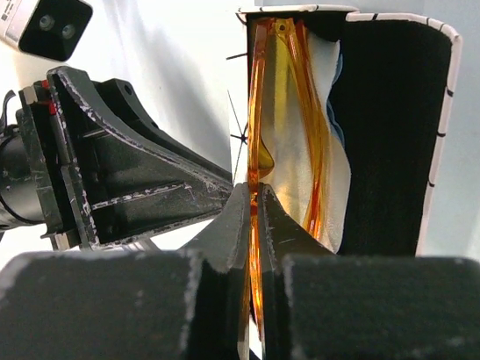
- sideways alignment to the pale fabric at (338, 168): right: 3.5 cm
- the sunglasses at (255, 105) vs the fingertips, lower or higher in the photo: higher
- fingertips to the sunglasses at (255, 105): 3.7 cm
